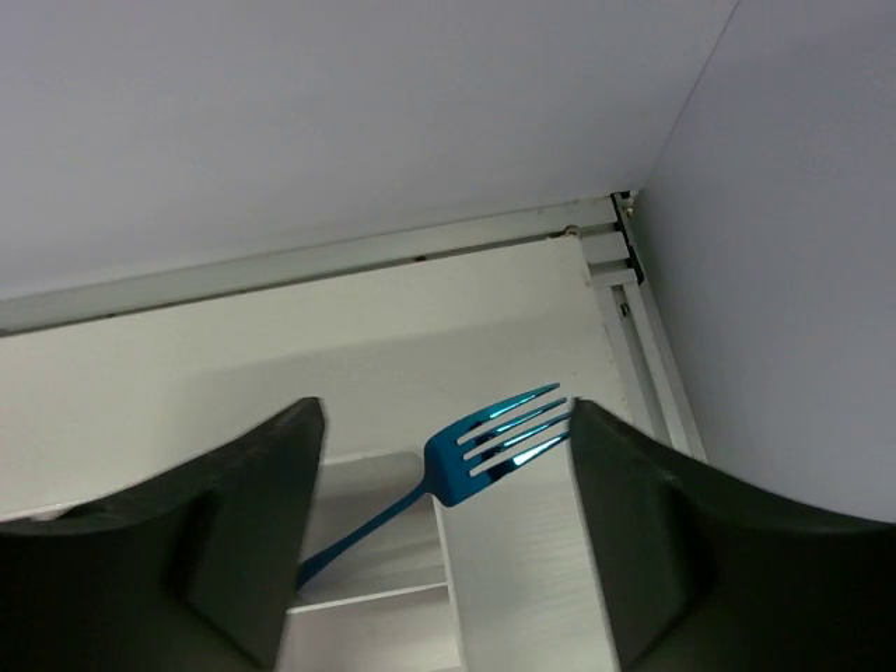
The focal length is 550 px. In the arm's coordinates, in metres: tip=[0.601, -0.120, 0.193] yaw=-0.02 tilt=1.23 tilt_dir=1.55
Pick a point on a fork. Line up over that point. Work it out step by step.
Fork: pixel (450, 479)
Going straight down, the gripper lands at: (445, 436)
Gap right in the picture ≈ 0.001 m
Gap up in the picture ≈ -0.014 m
Picture right, in the arm's axes = (cos(yaw), sin(yaw)) = (cos(-0.02), sin(-0.02)) = (1.000, -0.020)
Picture up, in the arm's axes = (-sin(yaw), cos(yaw)) = (0.020, 1.000)
Move = gap right × picture right + gap up × picture up = 0.001 × (1.000, -0.020) + (-0.014) × (0.020, 1.000) = (0.001, -0.014) m
Goal = tip + move = (0.601, -0.120) + (0.001, -0.014) = (0.602, -0.134) m
Length of the move = √(0.001² + (-0.014)²) = 0.014 m
Lined up already (within 0.02 m)? 0.014 < 0.02, so yes
